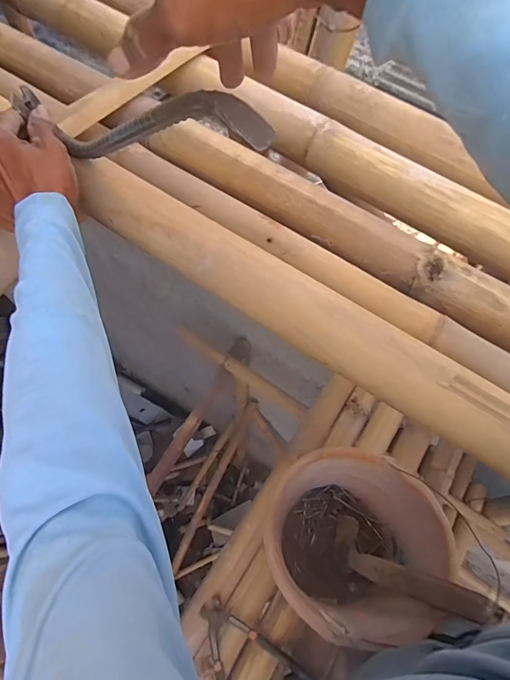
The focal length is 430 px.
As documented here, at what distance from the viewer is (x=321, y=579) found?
2.516ft

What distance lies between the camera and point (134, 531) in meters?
0.28

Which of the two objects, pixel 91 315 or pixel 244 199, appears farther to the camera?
pixel 244 199

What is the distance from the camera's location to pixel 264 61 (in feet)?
0.92

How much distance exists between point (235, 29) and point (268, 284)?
0.23m

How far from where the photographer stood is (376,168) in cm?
50.8

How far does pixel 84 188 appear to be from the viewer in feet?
1.50

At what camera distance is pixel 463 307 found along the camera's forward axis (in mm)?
443

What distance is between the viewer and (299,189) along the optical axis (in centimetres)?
47.5

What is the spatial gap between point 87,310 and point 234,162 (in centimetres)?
25.9

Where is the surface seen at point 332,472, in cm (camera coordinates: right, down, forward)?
(14.5, 24.9, 80.6)

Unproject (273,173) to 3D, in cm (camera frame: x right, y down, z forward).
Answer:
(2.1, -18.9, 48.6)

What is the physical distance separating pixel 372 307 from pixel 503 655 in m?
0.28

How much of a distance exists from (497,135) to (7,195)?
15.22 inches

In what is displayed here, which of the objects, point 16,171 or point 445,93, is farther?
point 16,171

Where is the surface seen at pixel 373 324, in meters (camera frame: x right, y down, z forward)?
(0.109, -0.014, 0.396)

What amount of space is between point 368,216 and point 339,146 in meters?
0.11

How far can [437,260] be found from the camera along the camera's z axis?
447mm

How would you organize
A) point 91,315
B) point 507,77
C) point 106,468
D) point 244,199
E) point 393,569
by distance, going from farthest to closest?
point 393,569 > point 244,199 > point 91,315 > point 106,468 > point 507,77

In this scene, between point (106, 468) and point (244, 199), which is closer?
point (106, 468)

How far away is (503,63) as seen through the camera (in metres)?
0.18

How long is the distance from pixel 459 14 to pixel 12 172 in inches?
14.23

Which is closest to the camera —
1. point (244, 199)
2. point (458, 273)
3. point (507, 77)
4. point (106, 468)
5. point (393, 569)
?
point (507, 77)
